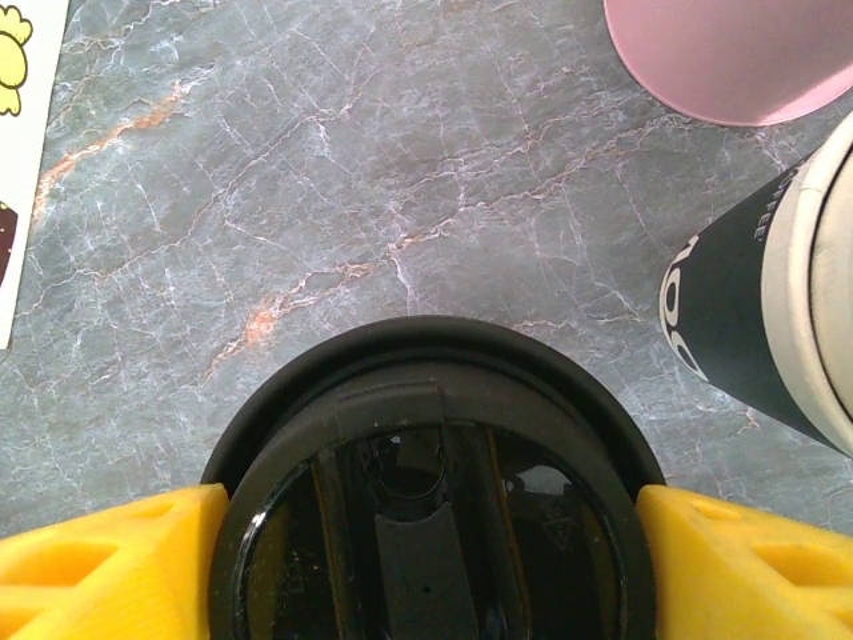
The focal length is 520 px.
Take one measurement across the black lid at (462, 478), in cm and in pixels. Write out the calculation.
Physical size ≈ 8.6 cm
Edges: (204, 478), (661, 478)
Size in the image = 661 − 204 = 457 px
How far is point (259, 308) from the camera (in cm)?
21.3
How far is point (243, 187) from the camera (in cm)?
21.4
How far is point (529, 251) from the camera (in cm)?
20.2
